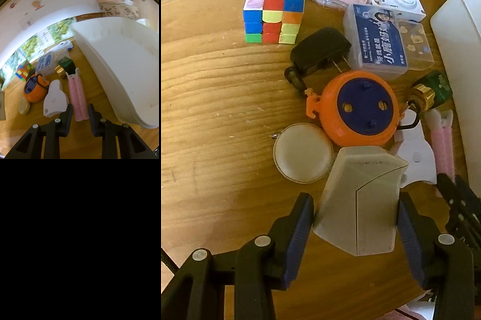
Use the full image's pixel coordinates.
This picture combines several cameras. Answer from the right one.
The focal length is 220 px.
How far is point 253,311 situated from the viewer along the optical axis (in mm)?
48

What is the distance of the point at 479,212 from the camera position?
0.638 feet

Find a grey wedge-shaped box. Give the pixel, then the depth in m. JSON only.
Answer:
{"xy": [360, 198], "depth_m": 0.102}

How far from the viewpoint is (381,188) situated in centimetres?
10.0

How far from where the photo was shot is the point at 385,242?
10.7cm

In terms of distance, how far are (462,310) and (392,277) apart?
208 mm

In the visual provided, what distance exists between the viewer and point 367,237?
106 mm

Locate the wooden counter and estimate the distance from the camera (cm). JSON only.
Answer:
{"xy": [172, 125], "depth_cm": 17.8}

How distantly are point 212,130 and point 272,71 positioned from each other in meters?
0.082

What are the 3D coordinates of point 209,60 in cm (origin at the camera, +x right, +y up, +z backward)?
(-11.7, 9.7, -18.8)

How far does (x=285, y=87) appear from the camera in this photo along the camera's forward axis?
0.205 meters

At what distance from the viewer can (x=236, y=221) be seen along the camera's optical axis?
0.188 m

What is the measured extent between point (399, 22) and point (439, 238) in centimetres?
24.3

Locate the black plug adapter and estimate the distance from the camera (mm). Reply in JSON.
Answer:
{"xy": [321, 51], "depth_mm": 190}

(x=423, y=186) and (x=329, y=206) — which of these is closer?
(x=329, y=206)

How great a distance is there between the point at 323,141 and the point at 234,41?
0.143m

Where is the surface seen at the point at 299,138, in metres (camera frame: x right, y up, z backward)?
(-0.019, 0.018, -0.189)

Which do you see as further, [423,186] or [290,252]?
[423,186]

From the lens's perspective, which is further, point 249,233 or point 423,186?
point 423,186

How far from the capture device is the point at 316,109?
187 mm
